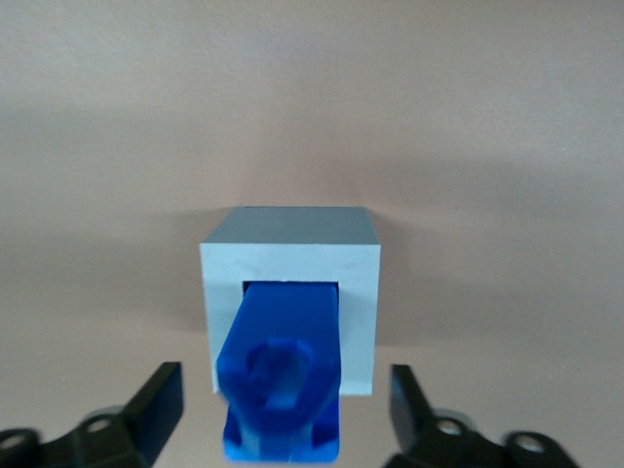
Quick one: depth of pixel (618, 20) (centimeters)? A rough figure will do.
23 centimeters
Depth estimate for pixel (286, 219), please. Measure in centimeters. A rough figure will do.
24 centimeters
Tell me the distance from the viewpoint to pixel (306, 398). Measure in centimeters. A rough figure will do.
14 centimeters
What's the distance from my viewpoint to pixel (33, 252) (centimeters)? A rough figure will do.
28 centimeters
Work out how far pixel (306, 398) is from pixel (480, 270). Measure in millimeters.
193 millimeters
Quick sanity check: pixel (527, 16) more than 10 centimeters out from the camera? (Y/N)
Y
